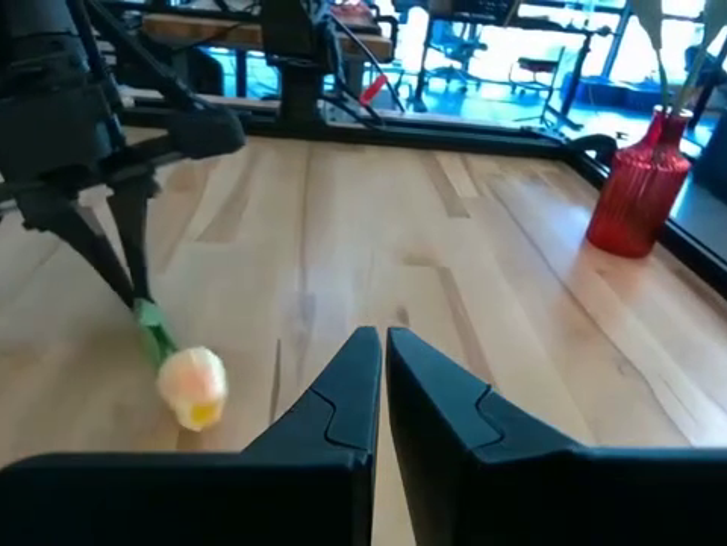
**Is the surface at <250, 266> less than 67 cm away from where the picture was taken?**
yes

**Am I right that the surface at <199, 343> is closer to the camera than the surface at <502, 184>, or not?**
yes

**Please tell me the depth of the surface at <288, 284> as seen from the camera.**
36.0 cm

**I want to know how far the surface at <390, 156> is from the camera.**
62.1 cm

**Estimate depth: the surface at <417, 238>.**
44.1 cm

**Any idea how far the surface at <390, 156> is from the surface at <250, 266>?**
30.7 cm

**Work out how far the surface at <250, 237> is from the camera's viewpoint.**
41.1 cm

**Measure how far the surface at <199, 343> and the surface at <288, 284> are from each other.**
8.4 cm

